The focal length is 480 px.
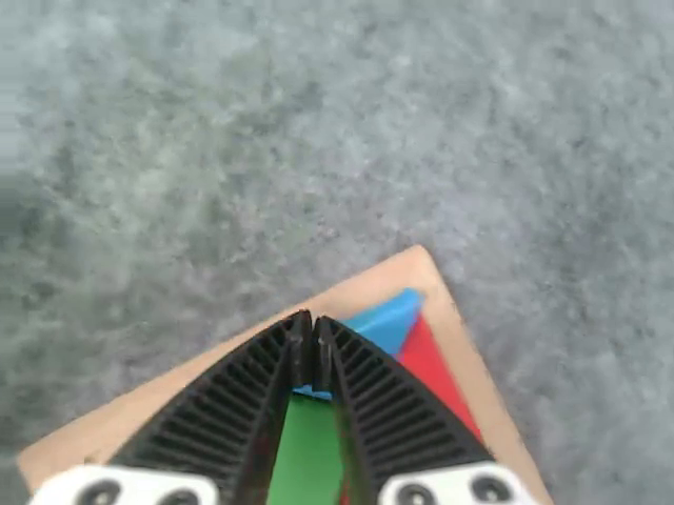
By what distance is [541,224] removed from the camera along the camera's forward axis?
15.1cm

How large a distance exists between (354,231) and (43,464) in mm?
107

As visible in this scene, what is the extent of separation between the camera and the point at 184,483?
2.84 inches

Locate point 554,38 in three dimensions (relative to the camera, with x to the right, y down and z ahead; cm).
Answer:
(7.1, -6.6, 15.2)

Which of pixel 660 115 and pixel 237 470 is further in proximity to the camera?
pixel 660 115

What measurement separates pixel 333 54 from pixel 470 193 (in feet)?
0.195

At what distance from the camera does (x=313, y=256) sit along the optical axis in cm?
14.2

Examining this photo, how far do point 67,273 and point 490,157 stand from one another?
0.129 m

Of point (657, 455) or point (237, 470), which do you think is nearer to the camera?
point (237, 470)

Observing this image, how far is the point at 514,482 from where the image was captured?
73mm

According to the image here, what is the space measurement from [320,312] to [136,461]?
69 mm

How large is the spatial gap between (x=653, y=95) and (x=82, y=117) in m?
0.177

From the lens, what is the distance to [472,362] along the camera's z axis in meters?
0.142

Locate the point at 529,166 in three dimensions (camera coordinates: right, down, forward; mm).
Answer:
(62, -25, 151)

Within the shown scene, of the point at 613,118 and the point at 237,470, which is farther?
the point at 613,118

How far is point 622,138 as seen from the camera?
154 mm

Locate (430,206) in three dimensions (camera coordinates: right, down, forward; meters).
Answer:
(0.030, -0.012, 0.147)

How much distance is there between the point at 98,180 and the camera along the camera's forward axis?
0.446 ft

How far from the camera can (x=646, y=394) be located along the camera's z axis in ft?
0.505

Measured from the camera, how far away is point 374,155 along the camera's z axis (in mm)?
145

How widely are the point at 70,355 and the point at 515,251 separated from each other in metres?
0.134
